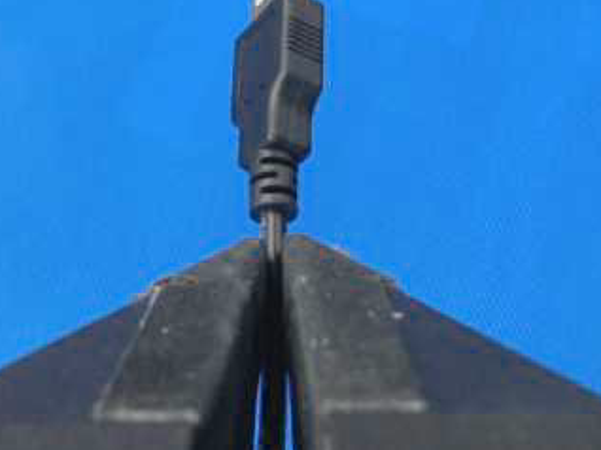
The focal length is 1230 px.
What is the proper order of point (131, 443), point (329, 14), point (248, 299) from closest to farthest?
1. point (131, 443)
2. point (248, 299)
3. point (329, 14)

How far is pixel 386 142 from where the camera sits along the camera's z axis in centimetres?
28.9

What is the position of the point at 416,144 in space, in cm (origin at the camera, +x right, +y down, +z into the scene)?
(2.7, -1.9, 29.0)

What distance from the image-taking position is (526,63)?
304 millimetres

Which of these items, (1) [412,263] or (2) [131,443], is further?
(1) [412,263]

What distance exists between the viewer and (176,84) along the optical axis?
0.29 m

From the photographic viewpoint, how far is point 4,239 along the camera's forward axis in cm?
27.0

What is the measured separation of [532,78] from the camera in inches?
11.88

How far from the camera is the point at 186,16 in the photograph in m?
0.30

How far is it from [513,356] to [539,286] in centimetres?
16.7

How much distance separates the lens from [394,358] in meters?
0.11

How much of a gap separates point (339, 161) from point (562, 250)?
5.5cm

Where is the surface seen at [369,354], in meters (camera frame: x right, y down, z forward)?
(0.006, 0.012, 0.110)

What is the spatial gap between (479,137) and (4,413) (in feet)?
0.69

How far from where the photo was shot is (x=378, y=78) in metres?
0.30

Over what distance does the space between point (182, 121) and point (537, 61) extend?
8.9cm

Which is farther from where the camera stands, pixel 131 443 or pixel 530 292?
pixel 530 292

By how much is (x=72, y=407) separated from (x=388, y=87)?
20.8 centimetres

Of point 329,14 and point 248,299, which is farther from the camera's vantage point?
point 329,14

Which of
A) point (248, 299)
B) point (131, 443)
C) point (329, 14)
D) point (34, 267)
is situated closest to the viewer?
point (131, 443)

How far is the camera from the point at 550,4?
1.031 feet

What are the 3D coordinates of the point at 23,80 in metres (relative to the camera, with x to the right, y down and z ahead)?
(-0.066, -0.034, 0.291)

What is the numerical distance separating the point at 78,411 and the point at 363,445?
2.4 centimetres
